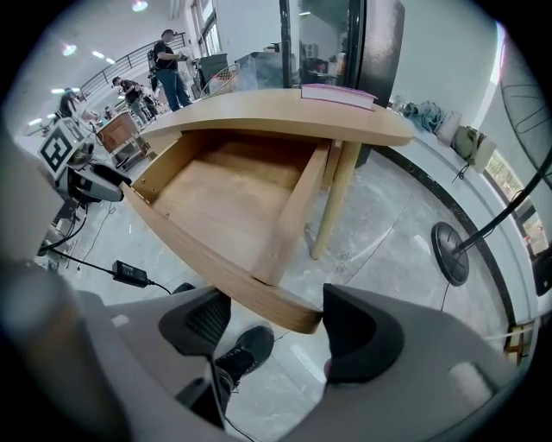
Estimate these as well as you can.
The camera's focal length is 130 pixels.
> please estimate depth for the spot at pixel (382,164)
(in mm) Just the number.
838
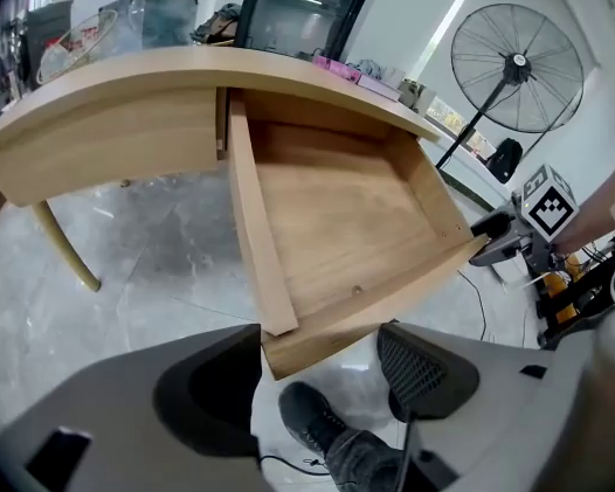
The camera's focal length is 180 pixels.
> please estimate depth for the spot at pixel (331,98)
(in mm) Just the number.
155
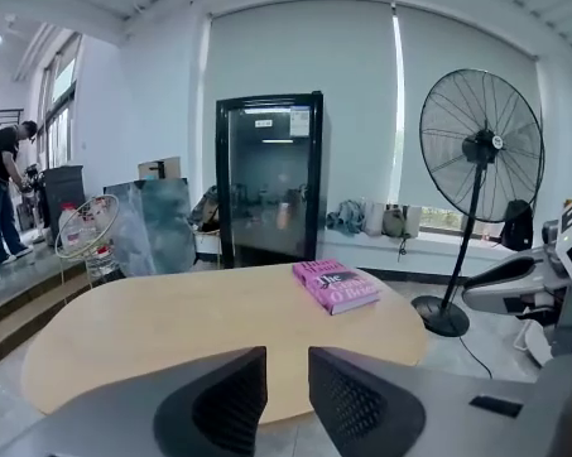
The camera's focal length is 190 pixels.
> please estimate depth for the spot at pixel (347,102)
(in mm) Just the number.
1400
